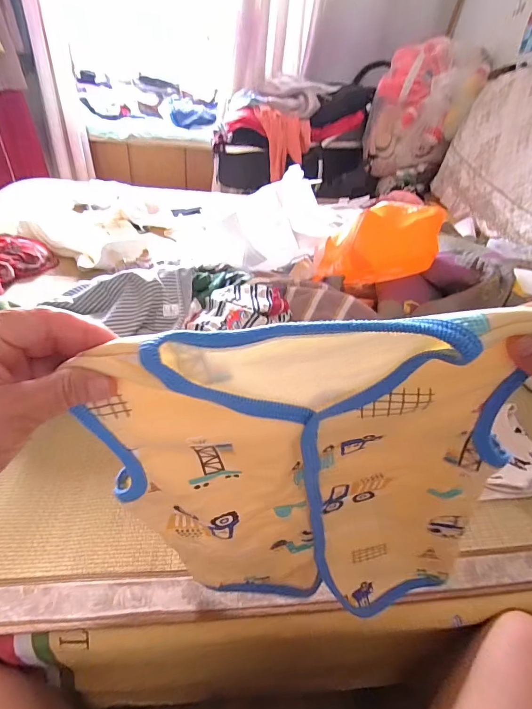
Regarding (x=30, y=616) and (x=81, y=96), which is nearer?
(x=30, y=616)

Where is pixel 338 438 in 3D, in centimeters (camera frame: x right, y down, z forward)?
(5.4, 6.3, 27.8)

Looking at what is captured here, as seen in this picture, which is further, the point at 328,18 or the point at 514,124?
the point at 328,18

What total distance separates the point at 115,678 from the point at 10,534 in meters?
0.261

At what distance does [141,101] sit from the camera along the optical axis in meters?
2.275

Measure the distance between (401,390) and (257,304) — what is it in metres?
0.565

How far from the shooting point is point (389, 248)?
904mm

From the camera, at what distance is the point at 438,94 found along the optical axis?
1.665 metres

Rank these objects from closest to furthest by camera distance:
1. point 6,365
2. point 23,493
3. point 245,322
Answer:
point 6,365, point 23,493, point 245,322

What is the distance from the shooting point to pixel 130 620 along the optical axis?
0.465 m

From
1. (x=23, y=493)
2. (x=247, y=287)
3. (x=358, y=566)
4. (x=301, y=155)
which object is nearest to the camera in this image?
(x=358, y=566)

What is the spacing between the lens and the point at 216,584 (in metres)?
0.468

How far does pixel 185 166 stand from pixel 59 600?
2389 millimetres

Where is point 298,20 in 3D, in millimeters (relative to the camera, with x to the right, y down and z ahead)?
(168, -1744, 1943)

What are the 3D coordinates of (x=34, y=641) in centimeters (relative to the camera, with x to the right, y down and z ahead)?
(-27.6, 34.2, 44.3)

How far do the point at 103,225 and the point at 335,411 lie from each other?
1.313m

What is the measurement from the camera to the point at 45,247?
109.7 centimetres

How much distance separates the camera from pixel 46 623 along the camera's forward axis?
448mm

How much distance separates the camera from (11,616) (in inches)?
17.56

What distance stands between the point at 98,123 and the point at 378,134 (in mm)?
1524

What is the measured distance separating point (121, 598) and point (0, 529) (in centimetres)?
20.7

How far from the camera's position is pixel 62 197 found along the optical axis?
4.772 ft
